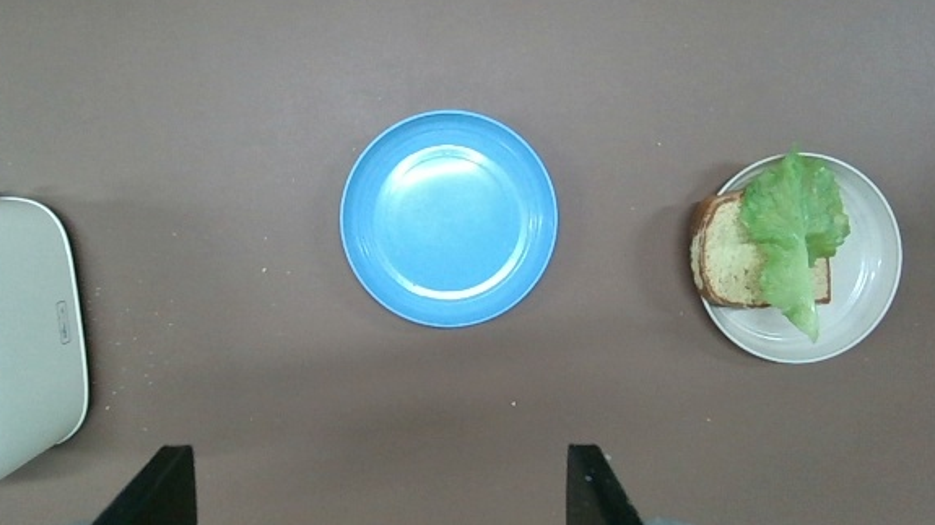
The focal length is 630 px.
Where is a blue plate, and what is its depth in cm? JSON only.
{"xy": [447, 200], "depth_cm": 59.3}
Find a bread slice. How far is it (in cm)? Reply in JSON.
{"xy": [727, 257], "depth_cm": 56.6}
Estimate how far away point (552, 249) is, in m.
0.582
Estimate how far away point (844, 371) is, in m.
0.615
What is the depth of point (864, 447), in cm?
61.6
